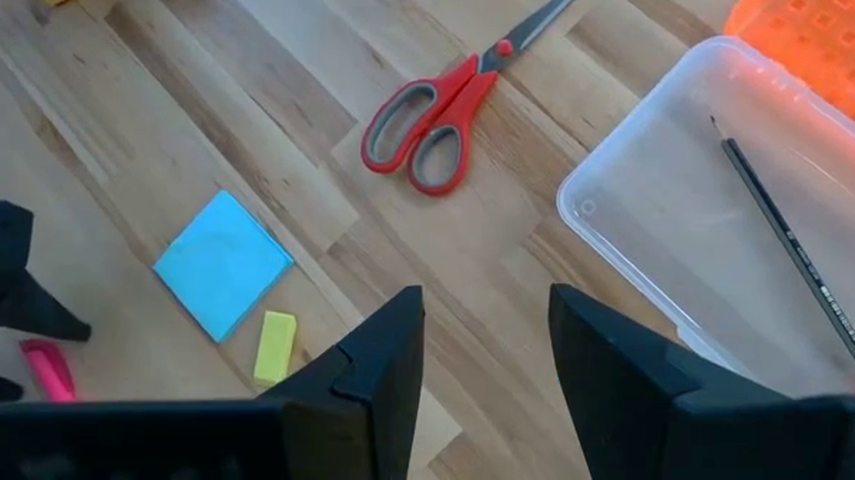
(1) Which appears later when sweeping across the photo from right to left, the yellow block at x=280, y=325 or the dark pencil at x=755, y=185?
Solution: the yellow block
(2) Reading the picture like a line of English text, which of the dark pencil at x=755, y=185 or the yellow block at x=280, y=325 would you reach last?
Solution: the dark pencil
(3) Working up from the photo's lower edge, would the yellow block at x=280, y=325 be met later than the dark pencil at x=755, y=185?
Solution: no
